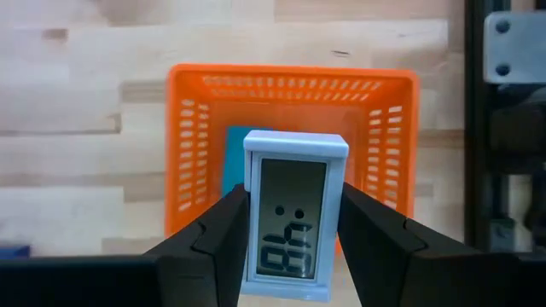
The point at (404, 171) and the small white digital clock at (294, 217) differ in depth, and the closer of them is the small white digital clock at (294, 217).
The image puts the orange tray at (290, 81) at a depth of 185 mm.
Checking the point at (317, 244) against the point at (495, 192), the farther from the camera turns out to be the point at (495, 192).
